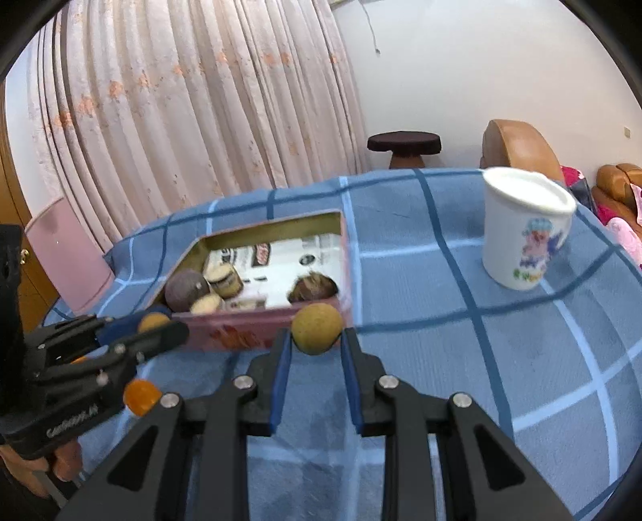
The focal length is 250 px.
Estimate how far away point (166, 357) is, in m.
0.214
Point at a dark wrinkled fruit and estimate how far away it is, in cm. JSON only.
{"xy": [314, 289], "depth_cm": 20.6}
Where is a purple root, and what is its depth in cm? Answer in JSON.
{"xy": [187, 289], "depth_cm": 22.9}
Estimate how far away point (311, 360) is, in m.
0.184
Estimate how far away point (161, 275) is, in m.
0.351
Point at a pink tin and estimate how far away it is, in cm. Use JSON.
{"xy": [257, 325], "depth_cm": 18.0}
